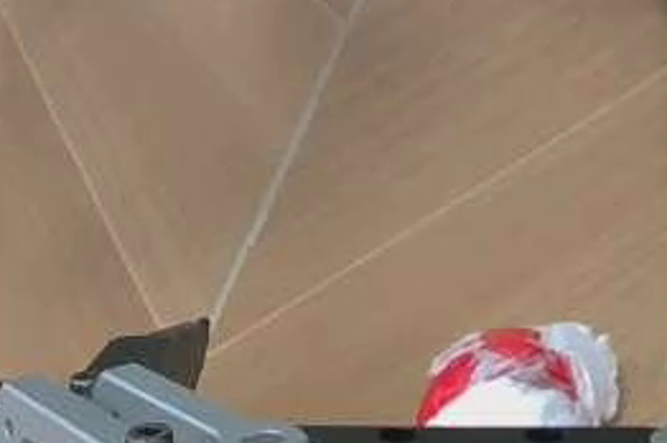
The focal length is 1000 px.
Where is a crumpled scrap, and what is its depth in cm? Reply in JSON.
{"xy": [518, 380], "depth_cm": 25.9}
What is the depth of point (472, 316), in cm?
33.4
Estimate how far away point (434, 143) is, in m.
0.404
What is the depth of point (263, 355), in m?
0.344
